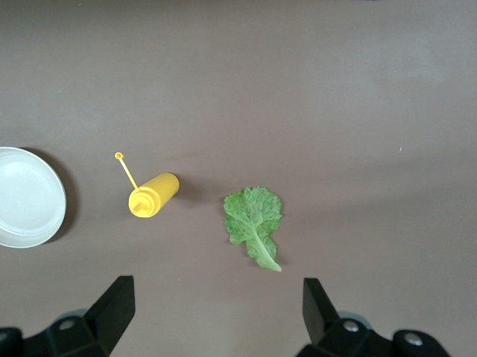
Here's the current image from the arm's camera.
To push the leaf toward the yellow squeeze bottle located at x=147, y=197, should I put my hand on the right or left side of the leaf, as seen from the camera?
Right
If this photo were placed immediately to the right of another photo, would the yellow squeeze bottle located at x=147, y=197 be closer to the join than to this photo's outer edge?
Yes
